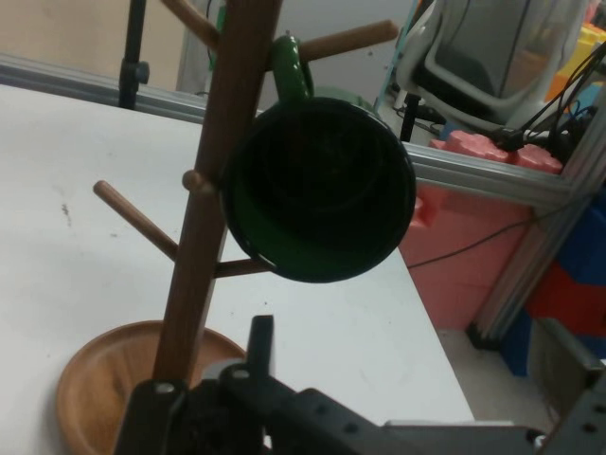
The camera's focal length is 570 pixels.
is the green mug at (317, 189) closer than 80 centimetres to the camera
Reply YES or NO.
YES.
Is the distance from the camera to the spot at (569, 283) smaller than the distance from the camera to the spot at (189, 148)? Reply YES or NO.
NO.
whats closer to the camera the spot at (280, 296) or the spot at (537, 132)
The spot at (280, 296).
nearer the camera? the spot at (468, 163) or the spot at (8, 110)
The spot at (8, 110).
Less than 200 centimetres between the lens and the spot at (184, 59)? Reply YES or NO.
YES.
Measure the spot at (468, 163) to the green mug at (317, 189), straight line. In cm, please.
90.2 centimetres.
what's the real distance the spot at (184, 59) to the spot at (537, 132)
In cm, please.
85.9 centimetres.
